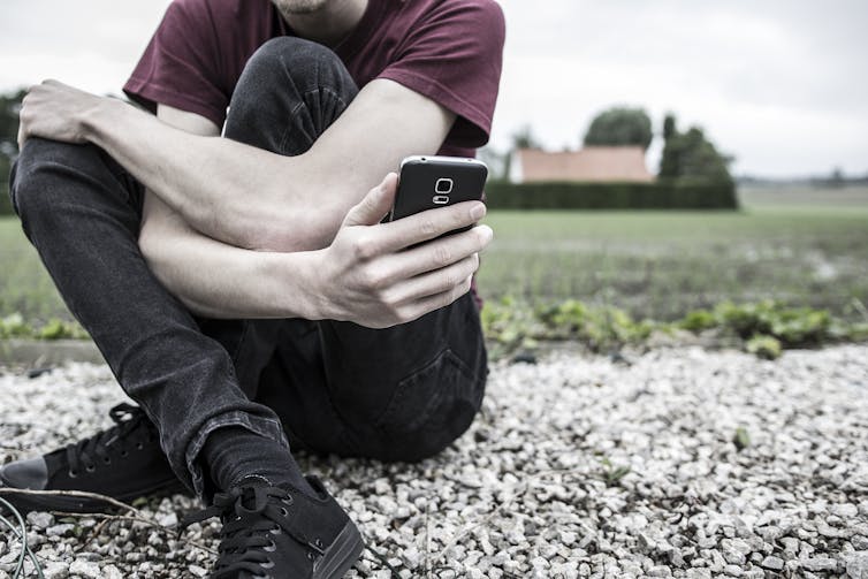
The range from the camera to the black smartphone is 72.6 cm.
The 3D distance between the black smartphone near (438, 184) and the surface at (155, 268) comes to 28.5 cm.
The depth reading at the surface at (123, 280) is 81.7 cm.
